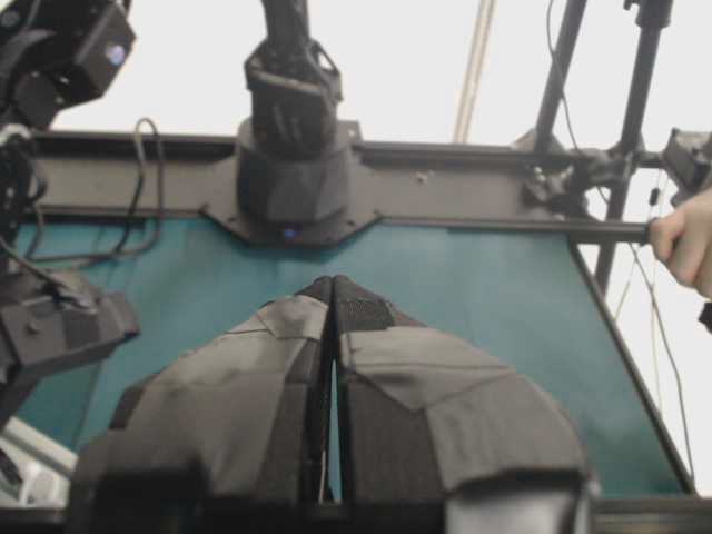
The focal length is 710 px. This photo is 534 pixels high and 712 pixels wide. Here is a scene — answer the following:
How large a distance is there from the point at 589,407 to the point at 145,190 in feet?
1.770

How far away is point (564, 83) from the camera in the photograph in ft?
2.890

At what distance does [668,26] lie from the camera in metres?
0.761

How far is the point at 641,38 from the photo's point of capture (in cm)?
78.0

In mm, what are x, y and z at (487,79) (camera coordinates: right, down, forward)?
(310, -387, 1506)

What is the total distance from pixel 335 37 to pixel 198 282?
894 millimetres

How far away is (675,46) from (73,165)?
1.138m

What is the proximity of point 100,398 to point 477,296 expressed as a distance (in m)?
0.367

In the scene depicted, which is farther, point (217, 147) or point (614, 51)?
point (614, 51)

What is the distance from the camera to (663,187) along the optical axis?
36.62 inches

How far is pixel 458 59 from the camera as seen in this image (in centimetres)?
148.1

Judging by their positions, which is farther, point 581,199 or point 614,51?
point 614,51

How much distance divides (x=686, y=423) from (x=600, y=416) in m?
0.075

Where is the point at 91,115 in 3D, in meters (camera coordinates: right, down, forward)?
(-0.513, -0.300, 1.449)

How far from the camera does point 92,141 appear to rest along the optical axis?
2.991 ft

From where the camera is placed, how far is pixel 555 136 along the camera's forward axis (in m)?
0.945

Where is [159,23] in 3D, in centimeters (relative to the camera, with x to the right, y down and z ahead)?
(-34.7, -45.2, 134.6)

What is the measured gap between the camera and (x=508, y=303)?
70.6 cm

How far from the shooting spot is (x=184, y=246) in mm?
749

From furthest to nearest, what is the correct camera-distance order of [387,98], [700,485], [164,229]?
[387,98] → [164,229] → [700,485]

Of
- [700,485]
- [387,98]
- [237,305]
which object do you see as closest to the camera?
[700,485]

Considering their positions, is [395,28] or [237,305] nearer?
[237,305]

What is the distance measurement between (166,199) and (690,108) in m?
1.128
